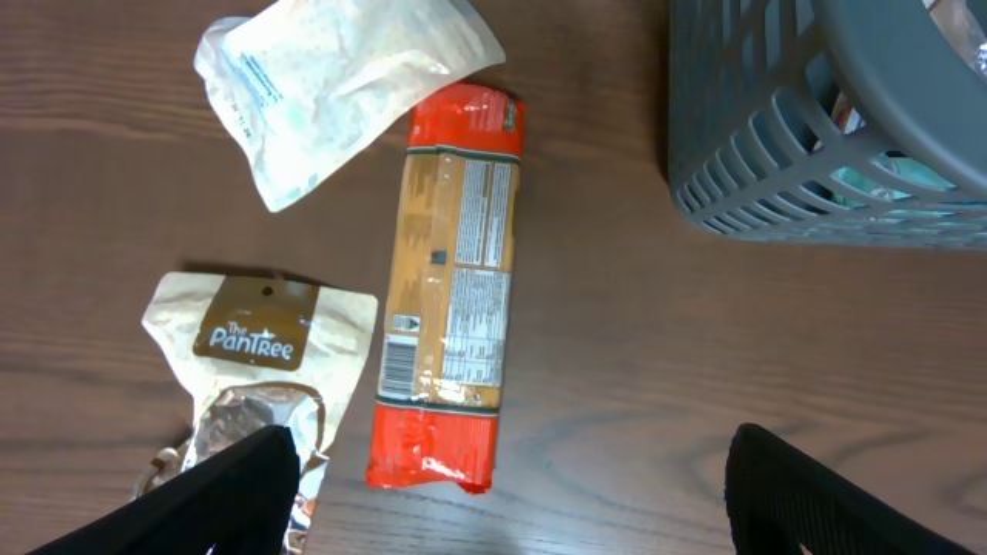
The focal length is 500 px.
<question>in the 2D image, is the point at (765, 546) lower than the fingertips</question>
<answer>Yes.</answer>
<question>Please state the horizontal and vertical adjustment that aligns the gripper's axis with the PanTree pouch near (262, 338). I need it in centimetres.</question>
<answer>Left 16.2 cm, down 11.8 cm.</answer>
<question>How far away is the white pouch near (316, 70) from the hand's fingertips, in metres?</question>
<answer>0.344 m.</answer>
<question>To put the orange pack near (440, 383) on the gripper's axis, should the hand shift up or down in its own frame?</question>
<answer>Down.</answer>
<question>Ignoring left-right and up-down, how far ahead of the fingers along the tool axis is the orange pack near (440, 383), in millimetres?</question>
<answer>207 mm.</answer>
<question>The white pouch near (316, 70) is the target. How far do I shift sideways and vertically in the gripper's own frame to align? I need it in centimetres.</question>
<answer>Left 12.9 cm, up 4.9 cm.</answer>
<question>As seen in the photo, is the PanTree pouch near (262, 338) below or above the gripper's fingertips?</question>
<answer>Above.</answer>
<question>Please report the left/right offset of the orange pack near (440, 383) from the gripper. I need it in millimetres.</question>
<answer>Left 39 mm.</answer>
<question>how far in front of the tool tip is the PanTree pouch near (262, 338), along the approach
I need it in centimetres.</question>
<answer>22.1 cm.</answer>
